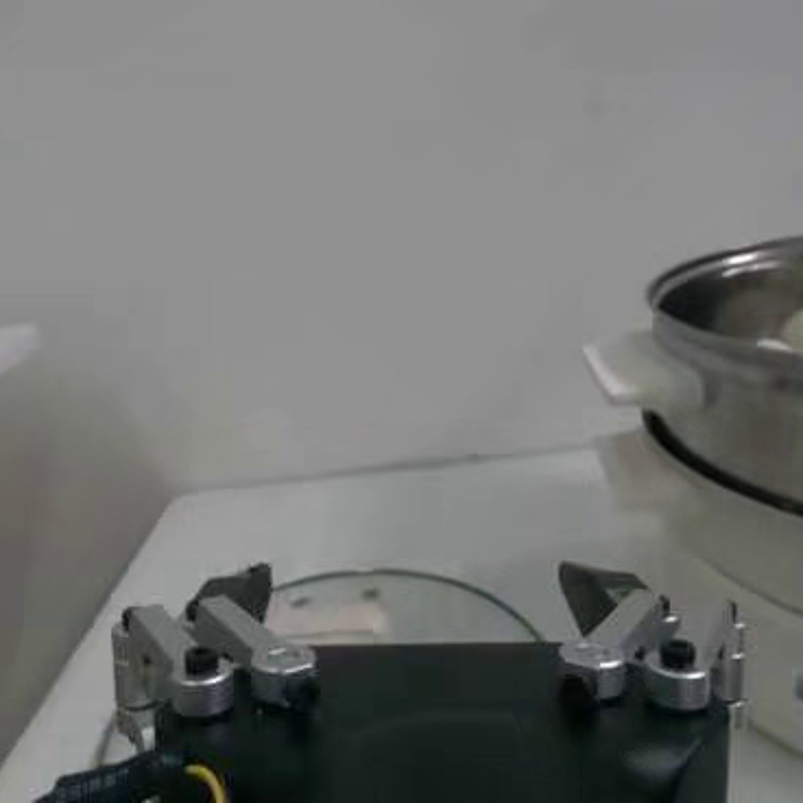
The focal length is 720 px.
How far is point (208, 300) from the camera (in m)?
0.696
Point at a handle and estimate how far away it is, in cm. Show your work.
Location: (646, 380)
Edge pixels: (601, 389), (683, 364)
Apparent span = √((683 - 601)² + (389 - 364)²) = 86 px
Actual span ≈ 4.2 cm
Depth = focal length × actual span / apparent span = 720 × 4.2 / 86 = 35.2 cm
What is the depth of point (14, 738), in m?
0.901
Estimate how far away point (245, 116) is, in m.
0.633
